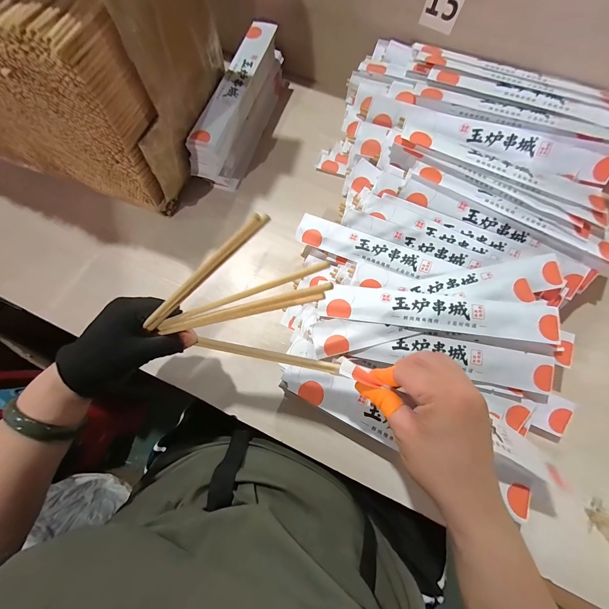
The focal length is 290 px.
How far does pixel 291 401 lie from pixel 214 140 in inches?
15.55

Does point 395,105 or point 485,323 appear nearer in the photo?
point 485,323

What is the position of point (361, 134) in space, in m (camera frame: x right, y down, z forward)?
(0.088, -0.261, 0.441)

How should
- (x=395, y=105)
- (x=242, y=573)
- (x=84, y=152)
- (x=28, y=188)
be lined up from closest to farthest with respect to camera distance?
1. (x=242, y=573)
2. (x=84, y=152)
3. (x=395, y=105)
4. (x=28, y=188)

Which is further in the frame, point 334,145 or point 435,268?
point 334,145

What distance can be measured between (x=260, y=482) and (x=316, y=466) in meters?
0.09

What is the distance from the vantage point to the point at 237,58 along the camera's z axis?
482 mm

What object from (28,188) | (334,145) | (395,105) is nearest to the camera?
(395,105)

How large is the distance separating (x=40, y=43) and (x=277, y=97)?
0.39 metres

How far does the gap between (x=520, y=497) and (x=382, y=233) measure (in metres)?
0.35

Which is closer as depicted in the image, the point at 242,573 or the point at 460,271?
the point at 242,573

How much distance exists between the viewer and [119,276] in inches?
18.40

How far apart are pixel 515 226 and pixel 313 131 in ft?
1.23

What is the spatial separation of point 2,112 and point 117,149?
16.3cm

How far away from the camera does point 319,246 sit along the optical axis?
424 millimetres

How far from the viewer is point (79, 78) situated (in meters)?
0.29

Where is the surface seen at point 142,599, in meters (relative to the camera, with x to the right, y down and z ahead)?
(-0.097, 0.176, 0.171)

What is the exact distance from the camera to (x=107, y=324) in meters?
0.28

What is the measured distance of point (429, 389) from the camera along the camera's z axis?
0.718ft

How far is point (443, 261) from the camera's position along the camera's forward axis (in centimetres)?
39.2

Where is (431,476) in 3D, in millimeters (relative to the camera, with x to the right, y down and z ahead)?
(93, 126, 210)

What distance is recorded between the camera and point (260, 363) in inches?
15.86

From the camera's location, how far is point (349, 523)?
0.979 ft
